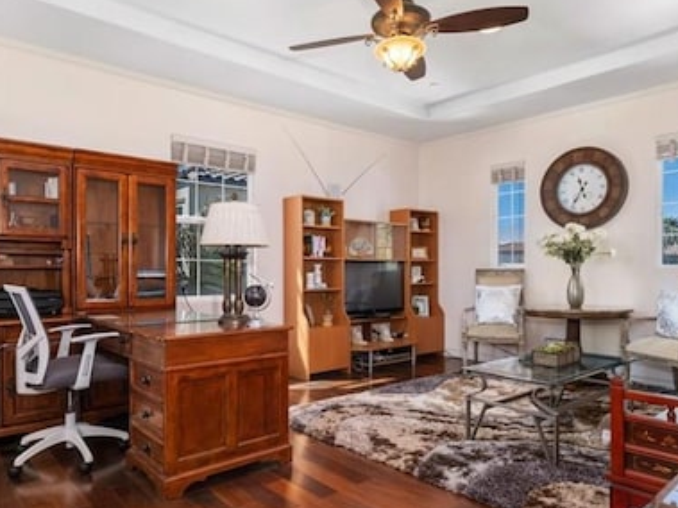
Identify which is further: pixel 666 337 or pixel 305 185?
pixel 305 185

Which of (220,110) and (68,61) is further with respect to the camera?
(220,110)

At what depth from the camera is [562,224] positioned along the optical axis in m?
5.50

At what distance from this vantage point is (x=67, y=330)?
3023 millimetres

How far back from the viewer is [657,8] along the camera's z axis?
3661 mm

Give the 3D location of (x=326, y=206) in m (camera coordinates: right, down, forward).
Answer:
(-0.14, -0.51, 5.58)

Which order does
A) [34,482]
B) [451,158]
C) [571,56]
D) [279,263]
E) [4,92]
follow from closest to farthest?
[34,482] → [4,92] → [571,56] → [279,263] → [451,158]

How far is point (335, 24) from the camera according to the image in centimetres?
389

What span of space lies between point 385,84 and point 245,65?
5.19ft

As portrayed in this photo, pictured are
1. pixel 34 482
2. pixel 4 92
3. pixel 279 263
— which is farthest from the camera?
pixel 279 263

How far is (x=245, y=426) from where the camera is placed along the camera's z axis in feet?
9.13

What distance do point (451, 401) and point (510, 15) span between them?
112 inches

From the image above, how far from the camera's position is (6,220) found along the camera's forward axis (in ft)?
11.3

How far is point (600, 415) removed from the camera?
3.79 metres

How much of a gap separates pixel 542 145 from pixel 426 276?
2075 millimetres

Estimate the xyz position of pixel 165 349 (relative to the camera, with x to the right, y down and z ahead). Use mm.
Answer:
(-855, 473, 2462)

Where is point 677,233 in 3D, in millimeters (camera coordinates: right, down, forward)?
(3159, -185, 4790)

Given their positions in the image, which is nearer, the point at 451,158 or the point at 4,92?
the point at 4,92

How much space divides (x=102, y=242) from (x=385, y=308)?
3221 mm

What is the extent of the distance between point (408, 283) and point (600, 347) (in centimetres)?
215

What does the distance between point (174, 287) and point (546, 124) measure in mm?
4311

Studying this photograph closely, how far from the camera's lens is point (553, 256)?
532 cm

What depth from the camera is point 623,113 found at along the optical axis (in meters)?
5.13
